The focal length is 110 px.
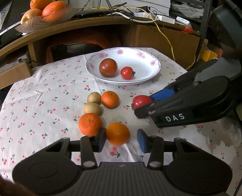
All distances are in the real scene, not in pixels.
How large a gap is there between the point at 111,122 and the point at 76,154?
0.252 ft

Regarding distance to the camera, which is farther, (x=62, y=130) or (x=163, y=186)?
(x=62, y=130)

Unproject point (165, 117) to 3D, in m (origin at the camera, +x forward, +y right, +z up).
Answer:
(0.100, 0.041, -0.013)

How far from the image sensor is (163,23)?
0.381 meters

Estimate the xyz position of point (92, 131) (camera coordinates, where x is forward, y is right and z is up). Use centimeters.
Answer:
(14.9, -4.0, -3.8)

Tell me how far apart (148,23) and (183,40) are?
241mm

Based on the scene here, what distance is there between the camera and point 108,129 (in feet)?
0.464

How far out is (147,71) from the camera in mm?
271

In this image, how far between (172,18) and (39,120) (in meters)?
0.756

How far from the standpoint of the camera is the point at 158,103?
12.3 cm

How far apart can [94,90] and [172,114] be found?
0.180 meters

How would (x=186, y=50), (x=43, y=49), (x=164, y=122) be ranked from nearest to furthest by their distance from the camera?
(x=164, y=122)
(x=43, y=49)
(x=186, y=50)

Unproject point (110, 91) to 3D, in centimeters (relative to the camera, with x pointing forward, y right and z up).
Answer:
(19.8, -2.0, 2.2)

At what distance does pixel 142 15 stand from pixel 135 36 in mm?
188

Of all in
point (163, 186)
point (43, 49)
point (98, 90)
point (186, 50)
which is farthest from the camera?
point (186, 50)

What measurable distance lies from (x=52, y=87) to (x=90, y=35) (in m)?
0.291

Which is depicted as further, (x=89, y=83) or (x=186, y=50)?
(x=186, y=50)

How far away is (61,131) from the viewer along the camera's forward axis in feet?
0.539

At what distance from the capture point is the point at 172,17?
24.28 inches

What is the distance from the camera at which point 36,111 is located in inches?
7.31

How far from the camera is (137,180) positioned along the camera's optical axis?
0.149ft

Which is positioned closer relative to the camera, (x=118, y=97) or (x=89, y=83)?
(x=118, y=97)
